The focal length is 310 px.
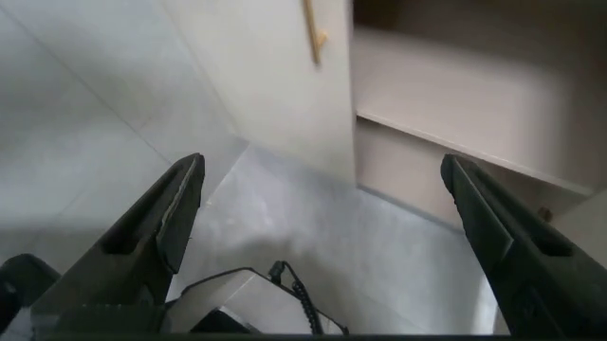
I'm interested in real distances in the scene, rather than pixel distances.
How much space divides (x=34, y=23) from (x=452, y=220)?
86.5 cm

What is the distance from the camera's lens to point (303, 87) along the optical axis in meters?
0.564

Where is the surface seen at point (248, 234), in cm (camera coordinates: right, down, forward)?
(-16.4, 19.4, 96.0)

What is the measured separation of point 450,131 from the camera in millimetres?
520

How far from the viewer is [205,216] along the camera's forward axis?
1016 mm

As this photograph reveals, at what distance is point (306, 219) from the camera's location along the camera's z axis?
951 millimetres

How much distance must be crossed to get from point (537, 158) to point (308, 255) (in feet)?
1.972

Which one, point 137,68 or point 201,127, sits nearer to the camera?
point 137,68

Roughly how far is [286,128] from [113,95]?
0.371 metres

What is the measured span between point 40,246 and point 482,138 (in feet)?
2.821

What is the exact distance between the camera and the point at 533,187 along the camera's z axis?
0.703 m

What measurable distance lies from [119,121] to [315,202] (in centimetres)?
56.5

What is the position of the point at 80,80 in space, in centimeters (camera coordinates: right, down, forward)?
(-40.7, -16.6, 57.0)

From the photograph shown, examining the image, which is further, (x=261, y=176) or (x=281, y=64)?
(x=261, y=176)

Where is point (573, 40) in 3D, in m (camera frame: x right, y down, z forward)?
(0.500, -0.243, 0.576)

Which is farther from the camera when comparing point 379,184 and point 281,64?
point 379,184

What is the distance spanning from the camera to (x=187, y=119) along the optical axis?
822 mm

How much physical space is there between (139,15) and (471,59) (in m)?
0.629

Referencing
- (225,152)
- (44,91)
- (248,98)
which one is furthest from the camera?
(225,152)

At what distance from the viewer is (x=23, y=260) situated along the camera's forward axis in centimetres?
50.0

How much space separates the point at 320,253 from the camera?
89.3 centimetres

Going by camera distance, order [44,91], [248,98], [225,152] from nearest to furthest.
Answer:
[44,91] < [248,98] < [225,152]

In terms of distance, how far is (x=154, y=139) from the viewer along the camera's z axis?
76.4 centimetres
